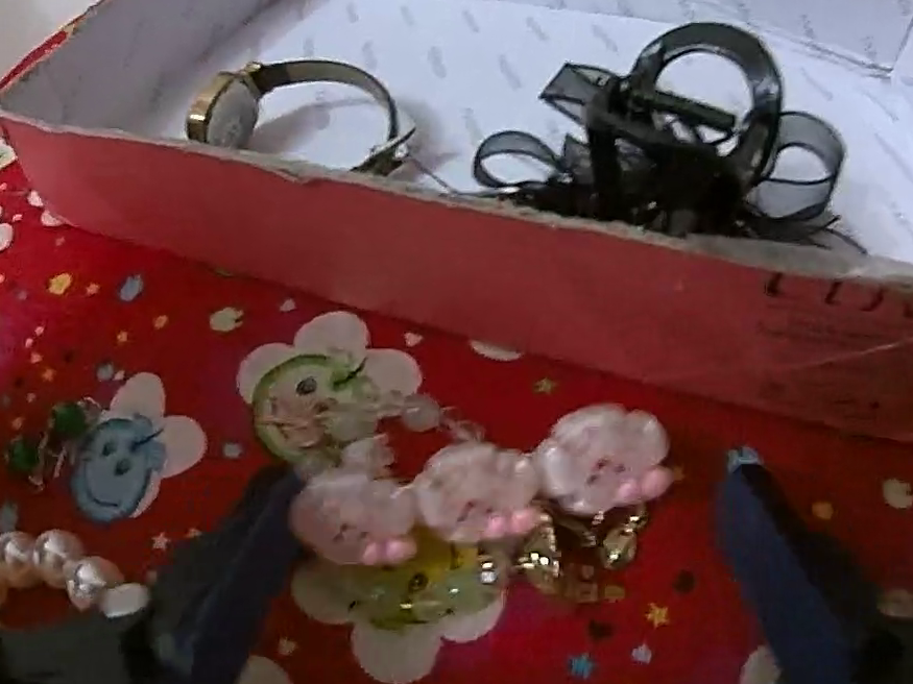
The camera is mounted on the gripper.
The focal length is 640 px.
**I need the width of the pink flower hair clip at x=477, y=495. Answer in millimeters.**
Close to 22 mm.

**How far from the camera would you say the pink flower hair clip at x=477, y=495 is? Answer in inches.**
Its depth is about 4.2 in.

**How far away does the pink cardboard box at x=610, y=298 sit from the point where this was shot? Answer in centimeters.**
Close to 11.1 cm.

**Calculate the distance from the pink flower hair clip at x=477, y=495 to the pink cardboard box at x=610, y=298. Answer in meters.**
0.041 m or so.

